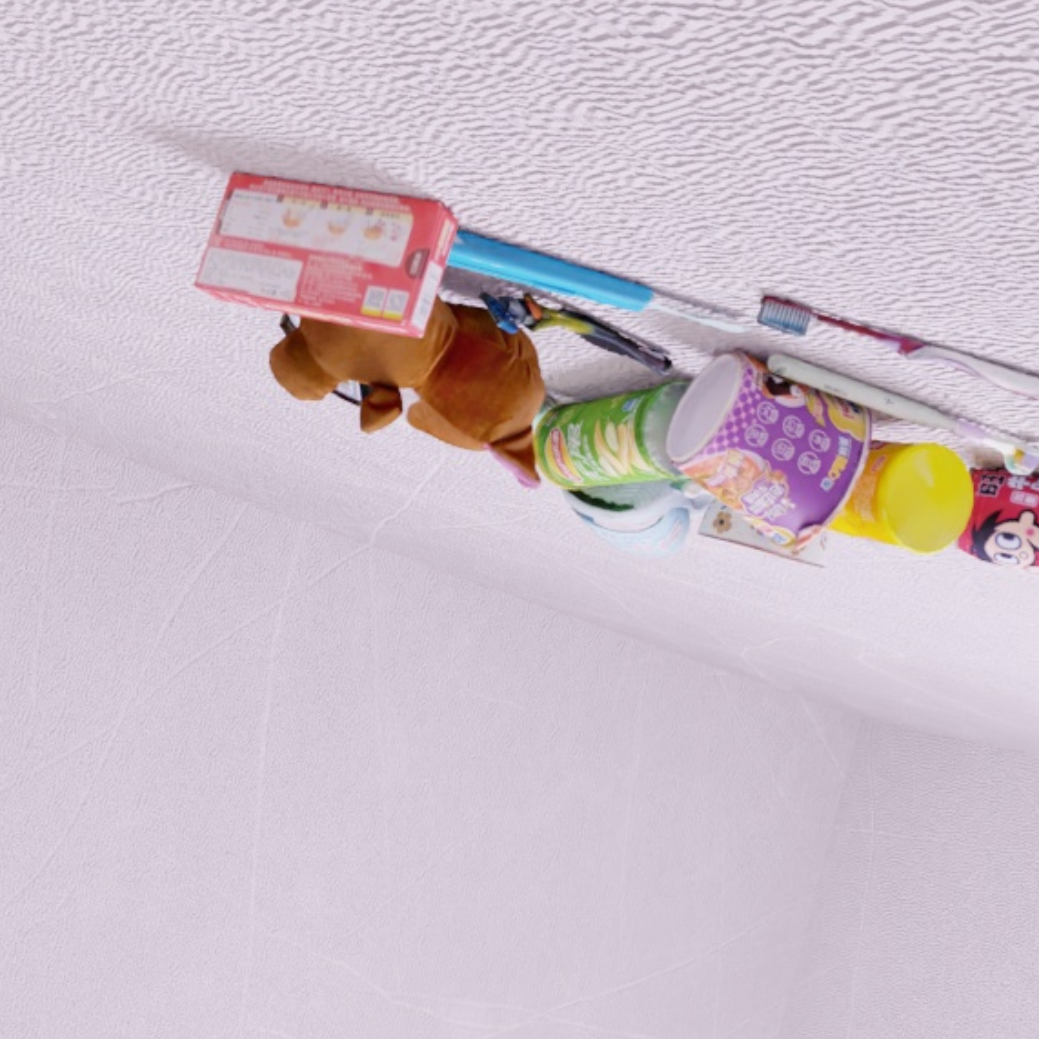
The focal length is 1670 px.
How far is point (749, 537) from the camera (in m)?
1.401
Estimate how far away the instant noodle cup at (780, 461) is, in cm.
107.5
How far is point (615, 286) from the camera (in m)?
0.983
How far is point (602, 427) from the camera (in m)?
1.225
